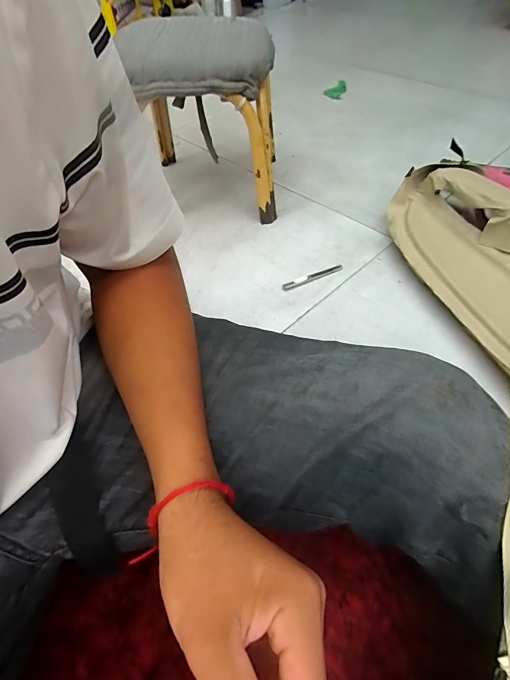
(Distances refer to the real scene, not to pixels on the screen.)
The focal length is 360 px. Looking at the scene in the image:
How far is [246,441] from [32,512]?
7.03 inches

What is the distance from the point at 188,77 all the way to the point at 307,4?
2.21 metres

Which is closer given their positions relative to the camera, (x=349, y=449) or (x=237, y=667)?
(x=237, y=667)

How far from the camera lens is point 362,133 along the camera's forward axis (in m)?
1.05

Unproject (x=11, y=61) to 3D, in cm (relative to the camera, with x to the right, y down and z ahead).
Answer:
(-10.1, -11.6, 15.0)

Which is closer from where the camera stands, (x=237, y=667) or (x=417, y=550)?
(x=237, y=667)

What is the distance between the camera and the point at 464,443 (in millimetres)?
246

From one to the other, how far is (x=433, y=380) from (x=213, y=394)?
17.0 centimetres

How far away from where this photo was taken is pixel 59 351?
0.25 m

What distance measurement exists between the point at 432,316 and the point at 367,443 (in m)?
0.39

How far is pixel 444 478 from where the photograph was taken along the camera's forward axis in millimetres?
241

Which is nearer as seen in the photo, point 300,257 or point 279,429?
point 279,429

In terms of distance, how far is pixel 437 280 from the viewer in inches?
22.09

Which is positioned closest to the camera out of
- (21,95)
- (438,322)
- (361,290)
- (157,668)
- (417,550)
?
(21,95)

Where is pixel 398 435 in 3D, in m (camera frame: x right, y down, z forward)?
(0.101, 0.067, 0.253)

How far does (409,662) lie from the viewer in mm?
321

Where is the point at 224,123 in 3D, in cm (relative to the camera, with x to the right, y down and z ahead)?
(-8.9, -64.1, 106.7)

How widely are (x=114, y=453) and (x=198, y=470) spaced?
0.12 meters

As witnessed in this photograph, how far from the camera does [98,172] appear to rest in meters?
0.21

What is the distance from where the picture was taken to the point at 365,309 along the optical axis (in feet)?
1.99

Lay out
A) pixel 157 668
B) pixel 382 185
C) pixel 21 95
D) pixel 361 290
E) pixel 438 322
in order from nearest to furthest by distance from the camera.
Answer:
pixel 21 95 < pixel 157 668 < pixel 438 322 < pixel 361 290 < pixel 382 185

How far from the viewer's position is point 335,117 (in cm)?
114.2

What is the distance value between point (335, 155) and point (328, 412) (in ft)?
2.72
